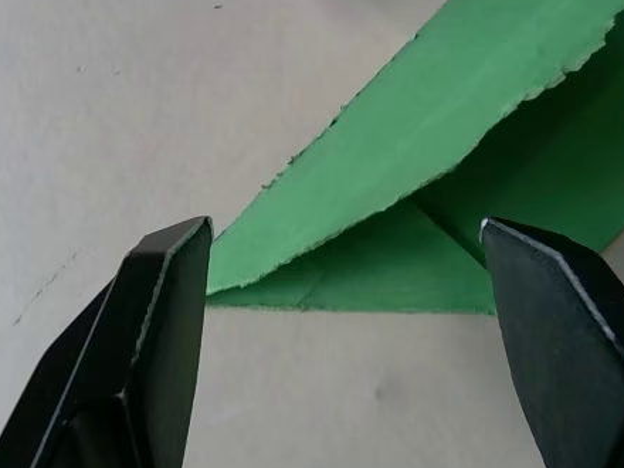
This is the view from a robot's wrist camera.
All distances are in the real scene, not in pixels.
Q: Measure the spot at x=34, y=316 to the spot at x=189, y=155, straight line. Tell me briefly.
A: About 0.068 metres apart.
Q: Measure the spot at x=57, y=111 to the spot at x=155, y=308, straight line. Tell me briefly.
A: About 0.159 metres apart.
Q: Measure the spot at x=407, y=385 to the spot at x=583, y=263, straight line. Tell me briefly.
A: About 0.063 metres apart.
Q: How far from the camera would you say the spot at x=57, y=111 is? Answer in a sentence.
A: I'd estimate 0.198 metres.
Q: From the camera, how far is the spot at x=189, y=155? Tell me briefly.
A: About 0.175 metres.
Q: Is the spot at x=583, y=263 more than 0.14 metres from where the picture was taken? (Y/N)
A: N
